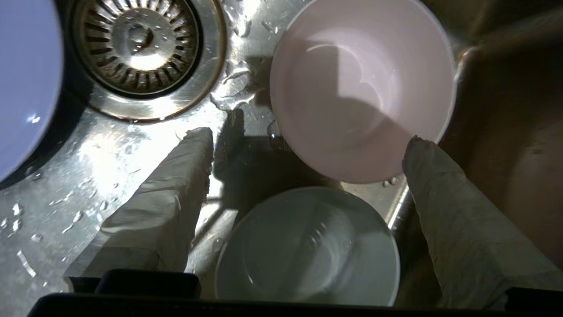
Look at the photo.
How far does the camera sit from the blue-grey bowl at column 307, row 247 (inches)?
9.0
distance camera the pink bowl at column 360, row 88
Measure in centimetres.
22.0
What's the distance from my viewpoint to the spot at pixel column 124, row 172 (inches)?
8.1
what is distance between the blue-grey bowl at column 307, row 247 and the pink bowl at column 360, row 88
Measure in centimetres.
13.2
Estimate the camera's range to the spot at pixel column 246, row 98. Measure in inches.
8.6
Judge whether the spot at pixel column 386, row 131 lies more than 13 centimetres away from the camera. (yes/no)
Yes.
